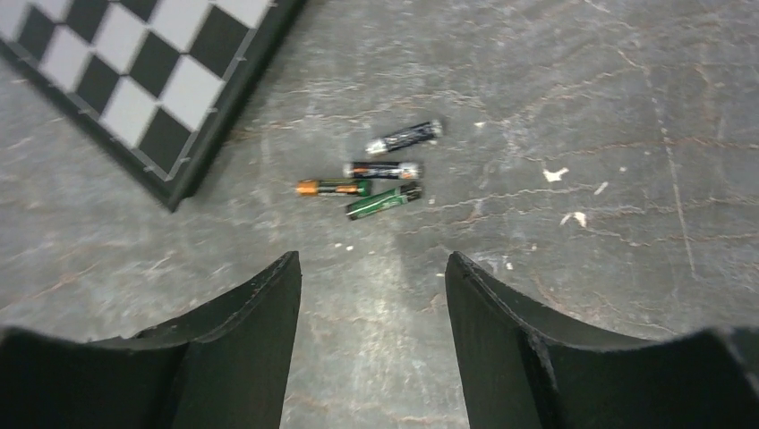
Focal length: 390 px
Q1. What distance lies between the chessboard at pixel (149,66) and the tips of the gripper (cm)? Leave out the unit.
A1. 20.8

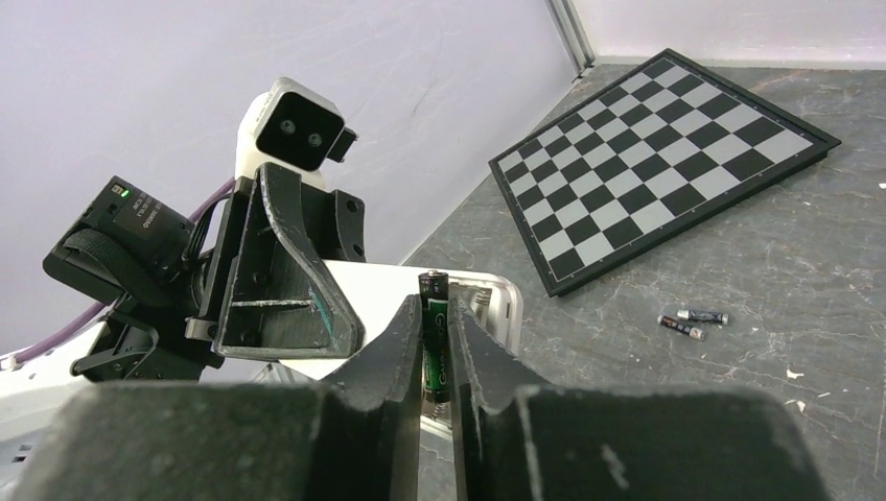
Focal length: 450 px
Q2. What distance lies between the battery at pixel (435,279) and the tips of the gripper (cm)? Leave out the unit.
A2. 1.0

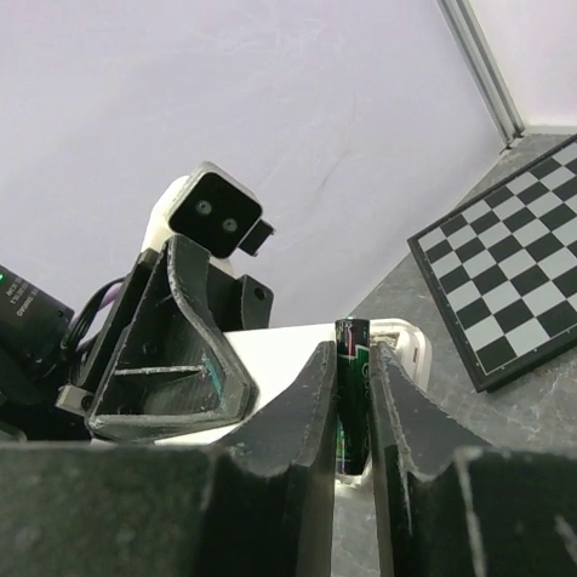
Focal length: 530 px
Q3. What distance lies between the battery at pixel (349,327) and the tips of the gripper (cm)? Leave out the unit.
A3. 0.9

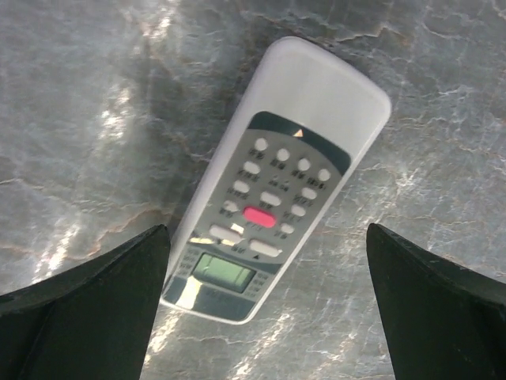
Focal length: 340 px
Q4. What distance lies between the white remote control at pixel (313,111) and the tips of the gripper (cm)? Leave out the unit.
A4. 5.6

